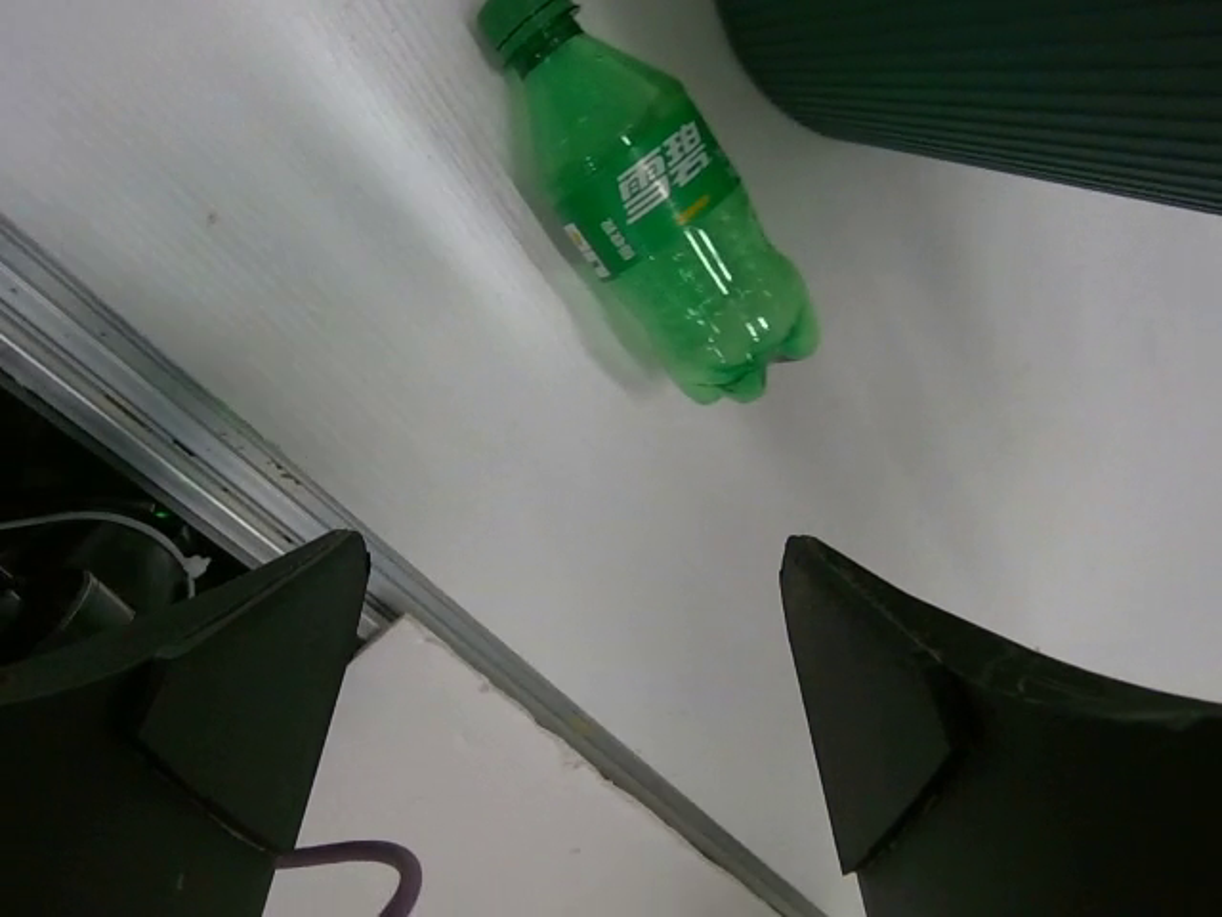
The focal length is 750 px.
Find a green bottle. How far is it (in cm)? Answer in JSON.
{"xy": [646, 195], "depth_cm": 24.1}
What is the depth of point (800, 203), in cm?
32.2
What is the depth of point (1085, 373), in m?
0.421
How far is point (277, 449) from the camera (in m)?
0.290
